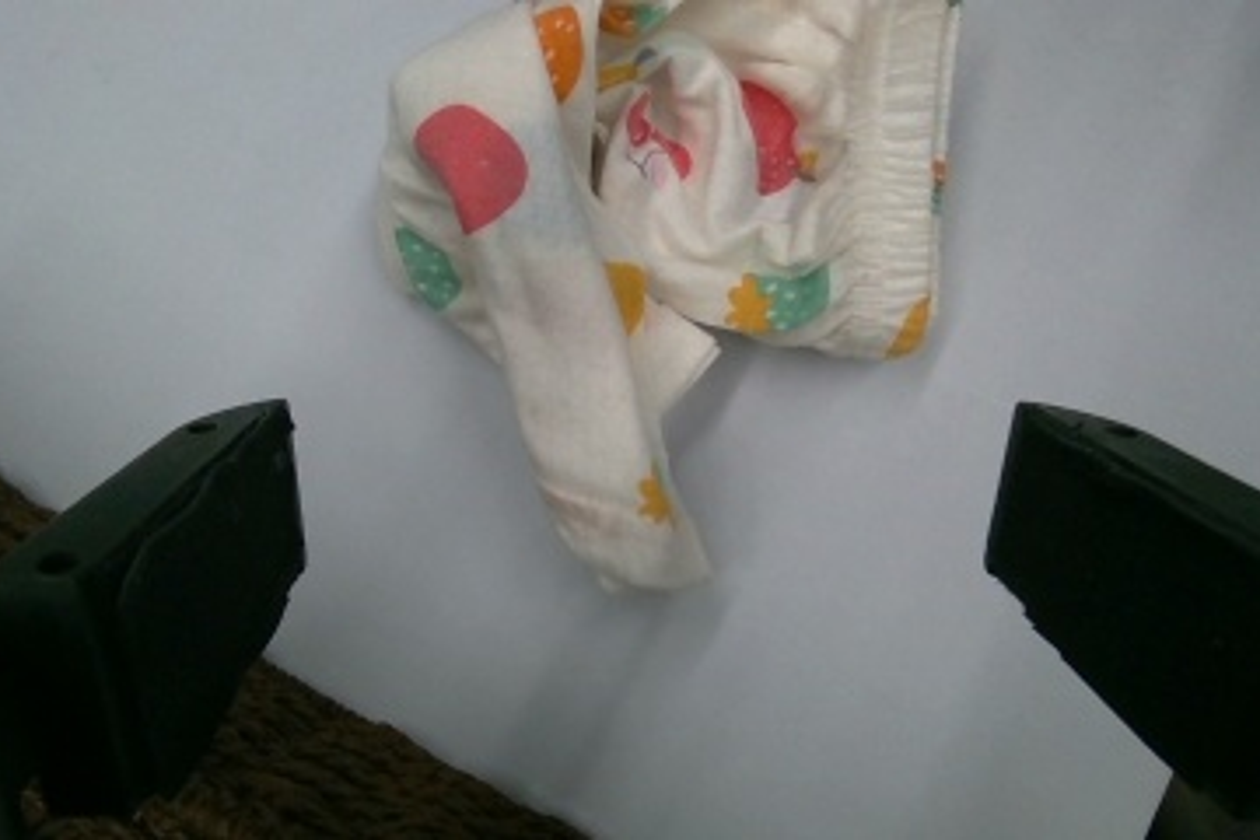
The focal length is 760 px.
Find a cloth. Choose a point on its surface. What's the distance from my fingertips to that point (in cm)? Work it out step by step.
Where the fingertips would meet: pixel (656, 434), depth ≈ 11.2 cm
Cloth: pixel (663, 162), depth ≈ 18.6 cm
Forward = object depth - fingertip depth = 18.6 - 11.2 = 7.4 cm
Right of the fingertips ≈ 0.8 cm
Down from the fingertips ≈ -6.5 cm
Distance = √(forward² + right² + down²) = √(7.4² + 0.8² + (-6.5)²) = 9.9 cm
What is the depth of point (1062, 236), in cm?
20.2
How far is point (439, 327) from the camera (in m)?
0.212
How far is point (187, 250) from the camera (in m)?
0.221
